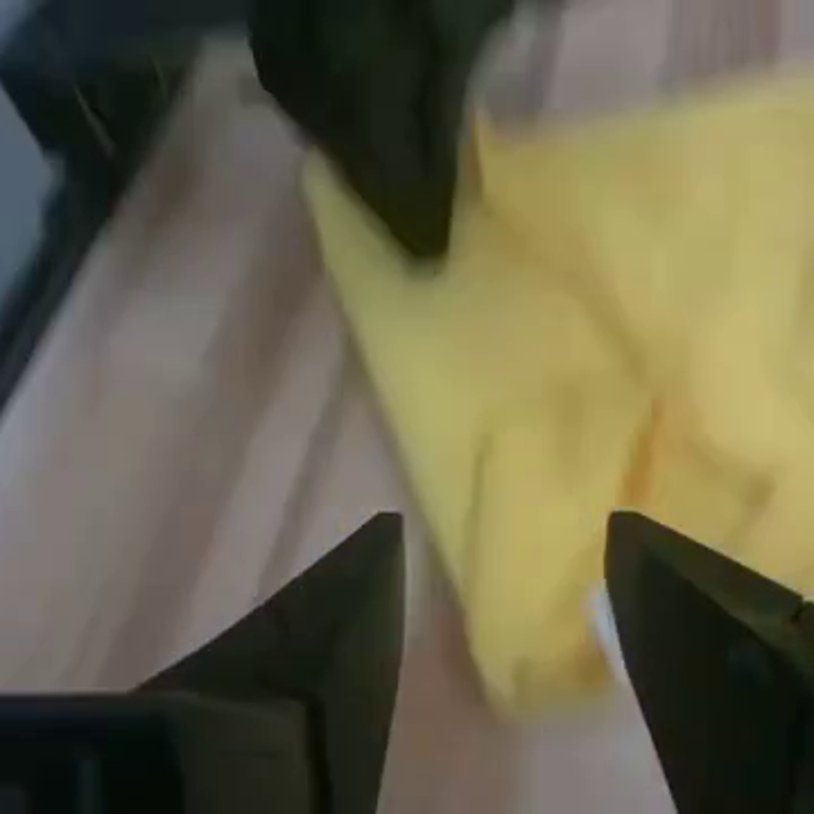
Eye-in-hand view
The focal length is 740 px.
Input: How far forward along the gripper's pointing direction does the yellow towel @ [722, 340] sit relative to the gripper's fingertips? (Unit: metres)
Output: 0.138m
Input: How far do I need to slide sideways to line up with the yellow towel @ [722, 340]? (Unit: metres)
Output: Right by 0.083m
